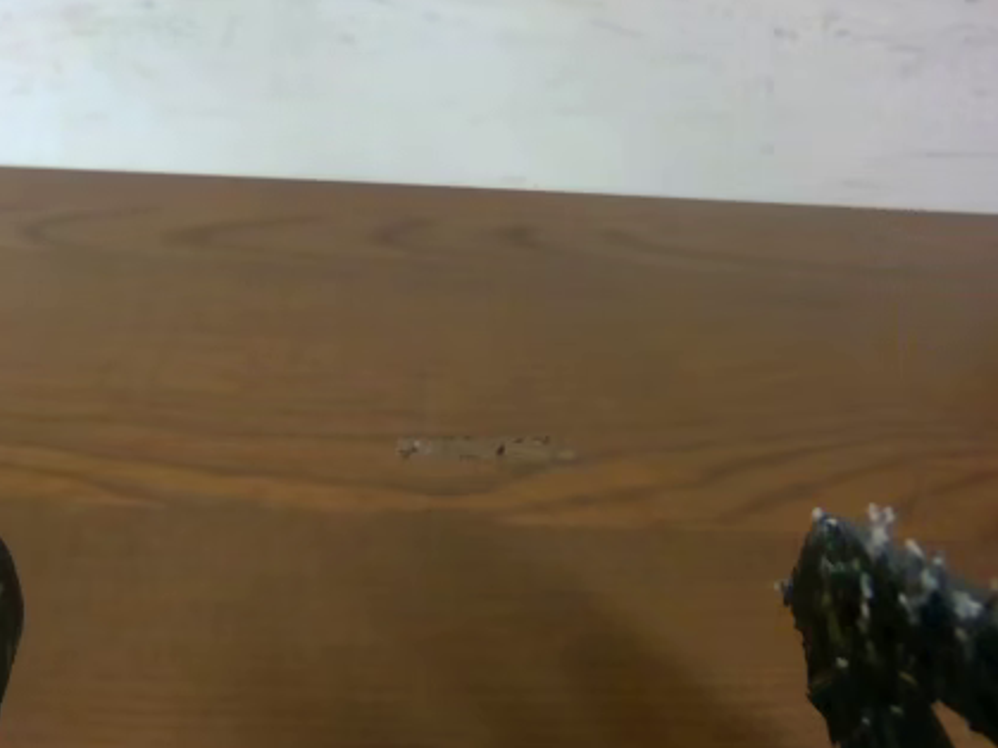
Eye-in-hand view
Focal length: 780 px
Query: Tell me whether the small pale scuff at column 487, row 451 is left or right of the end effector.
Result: Right.
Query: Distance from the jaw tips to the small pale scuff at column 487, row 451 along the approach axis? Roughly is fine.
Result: 23 cm.
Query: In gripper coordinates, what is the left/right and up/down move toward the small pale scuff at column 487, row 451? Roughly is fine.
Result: 5 cm right, 13 cm down.
